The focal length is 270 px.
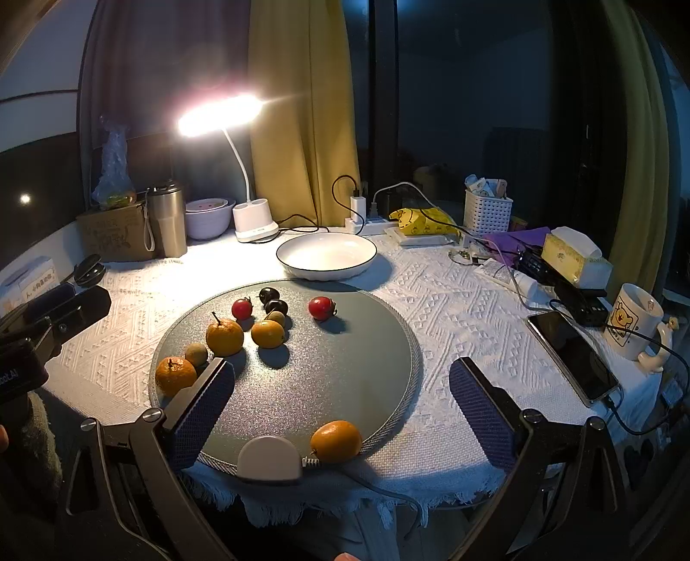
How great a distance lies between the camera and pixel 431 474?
0.522 feet

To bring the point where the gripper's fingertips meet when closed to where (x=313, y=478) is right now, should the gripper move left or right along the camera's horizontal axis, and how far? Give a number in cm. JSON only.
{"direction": "left", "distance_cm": 2.3}

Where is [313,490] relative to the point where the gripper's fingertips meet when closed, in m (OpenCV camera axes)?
(-0.022, 0.117, 0.022)

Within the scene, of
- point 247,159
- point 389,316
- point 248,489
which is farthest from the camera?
point 247,159

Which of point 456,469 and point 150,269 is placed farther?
point 150,269

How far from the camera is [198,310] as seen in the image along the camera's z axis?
34.3cm

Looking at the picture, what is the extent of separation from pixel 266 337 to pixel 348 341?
0.09 m

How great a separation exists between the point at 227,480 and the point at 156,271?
17.78 inches

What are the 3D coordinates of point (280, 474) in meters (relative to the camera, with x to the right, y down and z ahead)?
(-0.044, 0.139, 0.152)

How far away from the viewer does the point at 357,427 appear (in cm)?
20.1

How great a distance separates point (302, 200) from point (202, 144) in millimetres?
326

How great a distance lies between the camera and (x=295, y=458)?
165mm

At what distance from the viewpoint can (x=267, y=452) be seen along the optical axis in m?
0.17

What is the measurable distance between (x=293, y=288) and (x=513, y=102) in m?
0.87

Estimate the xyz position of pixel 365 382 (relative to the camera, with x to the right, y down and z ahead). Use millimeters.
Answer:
(22, 97, 243)

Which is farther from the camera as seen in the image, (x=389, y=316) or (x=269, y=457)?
(x=389, y=316)

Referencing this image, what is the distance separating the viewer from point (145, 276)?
1.402ft

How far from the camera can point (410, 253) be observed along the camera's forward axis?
20.40 inches

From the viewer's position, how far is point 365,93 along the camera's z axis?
55.2 cm

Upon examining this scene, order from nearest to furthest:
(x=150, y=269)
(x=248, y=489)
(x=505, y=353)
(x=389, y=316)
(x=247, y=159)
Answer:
(x=248, y=489)
(x=505, y=353)
(x=389, y=316)
(x=150, y=269)
(x=247, y=159)

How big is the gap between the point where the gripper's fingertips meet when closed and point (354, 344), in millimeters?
166

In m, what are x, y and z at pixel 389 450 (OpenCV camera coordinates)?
(0.038, 0.136, 0.182)

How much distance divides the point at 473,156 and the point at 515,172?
0.19 m

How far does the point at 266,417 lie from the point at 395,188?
54.9 centimetres

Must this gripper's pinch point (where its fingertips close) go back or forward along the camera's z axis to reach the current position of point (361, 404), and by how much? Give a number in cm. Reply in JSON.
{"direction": "forward", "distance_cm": 9.2}

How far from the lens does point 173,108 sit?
48.6 cm

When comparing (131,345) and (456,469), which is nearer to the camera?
(456,469)
